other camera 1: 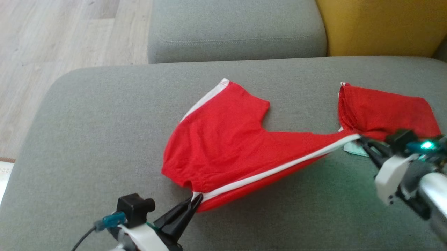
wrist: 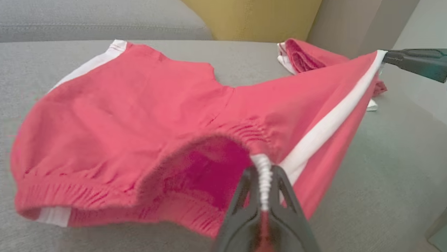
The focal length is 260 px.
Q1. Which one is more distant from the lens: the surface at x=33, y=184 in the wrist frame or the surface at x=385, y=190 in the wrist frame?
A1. surface at x=385, y=190 in the wrist frame

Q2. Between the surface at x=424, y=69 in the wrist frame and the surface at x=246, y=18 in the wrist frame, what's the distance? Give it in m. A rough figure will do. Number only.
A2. 0.54

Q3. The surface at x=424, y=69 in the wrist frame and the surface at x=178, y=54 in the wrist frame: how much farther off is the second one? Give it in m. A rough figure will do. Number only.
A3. 0.17

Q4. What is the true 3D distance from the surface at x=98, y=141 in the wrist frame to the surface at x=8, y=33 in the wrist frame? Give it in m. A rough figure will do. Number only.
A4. 0.43

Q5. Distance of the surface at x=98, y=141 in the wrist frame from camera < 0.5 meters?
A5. Yes.

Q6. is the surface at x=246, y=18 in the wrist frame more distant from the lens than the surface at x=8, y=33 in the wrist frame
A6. Yes.

